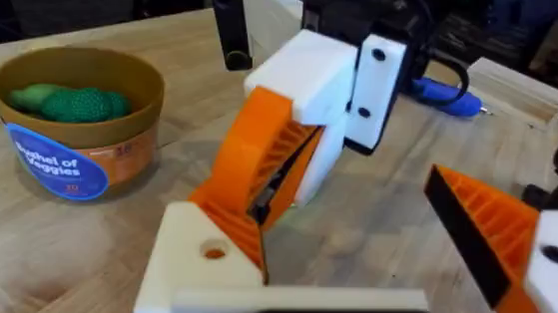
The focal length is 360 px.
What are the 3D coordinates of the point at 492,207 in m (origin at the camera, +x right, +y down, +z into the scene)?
(0.078, 0.019, 0.136)

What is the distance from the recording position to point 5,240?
28.4 centimetres

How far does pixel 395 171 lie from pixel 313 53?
1.197 ft

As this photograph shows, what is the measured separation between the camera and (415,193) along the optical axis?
0.474m

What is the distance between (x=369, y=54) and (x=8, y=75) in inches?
12.47

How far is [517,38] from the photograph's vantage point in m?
1.546

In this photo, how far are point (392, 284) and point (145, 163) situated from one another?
265mm

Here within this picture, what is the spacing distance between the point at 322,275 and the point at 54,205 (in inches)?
10.00

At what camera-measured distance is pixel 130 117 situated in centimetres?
29.4

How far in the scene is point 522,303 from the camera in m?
0.106

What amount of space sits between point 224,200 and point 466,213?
9.6 cm

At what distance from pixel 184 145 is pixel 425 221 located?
30.1 cm

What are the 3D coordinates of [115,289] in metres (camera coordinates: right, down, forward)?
(-0.127, 0.104, 0.276)

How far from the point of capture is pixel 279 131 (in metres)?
0.139

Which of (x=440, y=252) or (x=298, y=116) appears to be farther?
(x=440, y=252)

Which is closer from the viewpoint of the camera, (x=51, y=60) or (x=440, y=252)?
(x=51, y=60)

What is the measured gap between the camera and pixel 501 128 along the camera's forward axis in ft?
2.296

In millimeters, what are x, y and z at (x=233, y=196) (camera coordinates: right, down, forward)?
(-20, 17, 155)

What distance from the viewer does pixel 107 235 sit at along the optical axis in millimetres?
311

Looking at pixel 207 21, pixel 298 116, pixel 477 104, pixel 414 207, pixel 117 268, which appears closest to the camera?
pixel 298 116

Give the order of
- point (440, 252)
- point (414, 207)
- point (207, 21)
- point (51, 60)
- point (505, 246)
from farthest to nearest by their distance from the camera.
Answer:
point (207, 21) > point (414, 207) > point (440, 252) > point (51, 60) > point (505, 246)

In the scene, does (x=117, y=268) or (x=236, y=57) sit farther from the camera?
(x=236, y=57)

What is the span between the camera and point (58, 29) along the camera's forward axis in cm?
222.8
